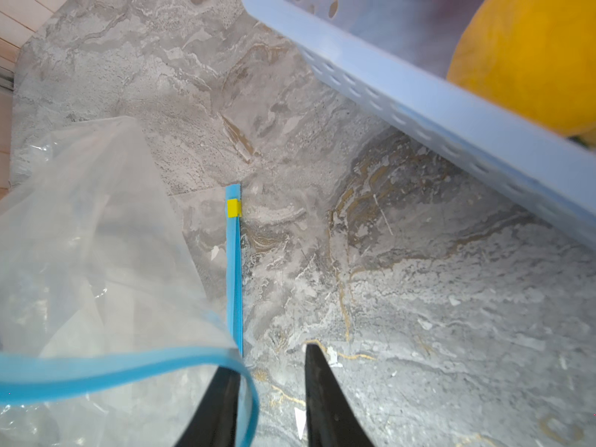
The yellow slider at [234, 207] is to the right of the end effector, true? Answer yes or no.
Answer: No
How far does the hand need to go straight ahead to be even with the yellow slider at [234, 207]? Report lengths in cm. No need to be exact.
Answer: Roughly 13cm ahead of the tips.
